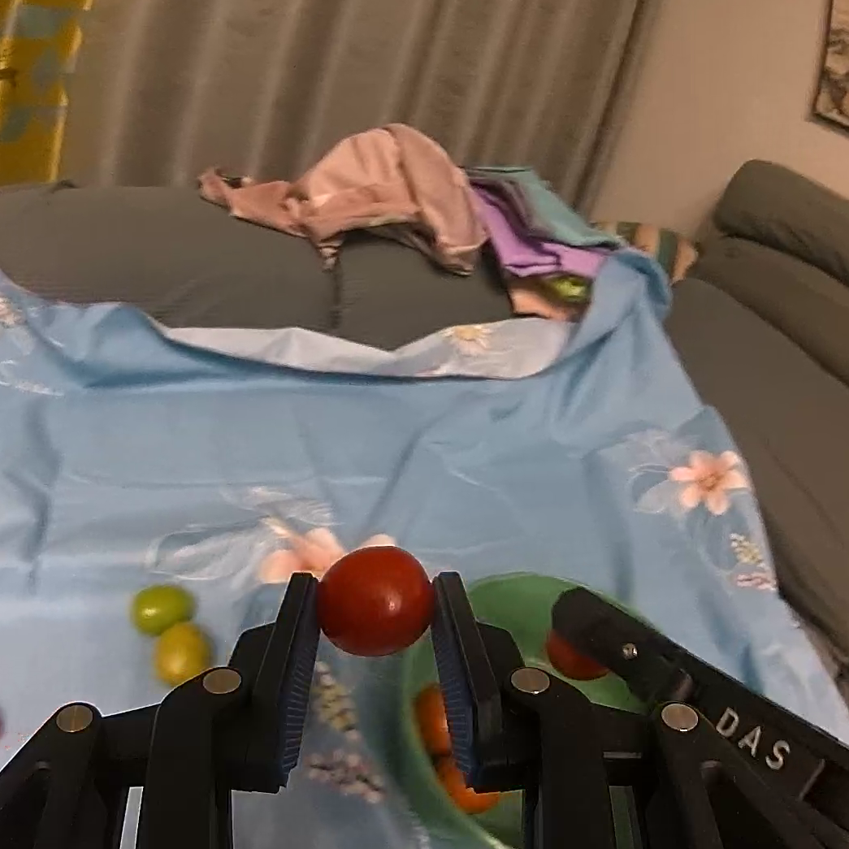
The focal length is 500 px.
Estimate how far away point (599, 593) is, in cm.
41.5
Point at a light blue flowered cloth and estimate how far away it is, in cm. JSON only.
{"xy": [0, 460], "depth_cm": 33.1}
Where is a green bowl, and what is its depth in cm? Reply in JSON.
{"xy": [514, 603], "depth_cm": 32.0}
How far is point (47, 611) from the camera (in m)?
0.272
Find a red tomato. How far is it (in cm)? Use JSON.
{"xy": [374, 599], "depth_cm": 10.9}
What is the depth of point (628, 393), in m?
0.683
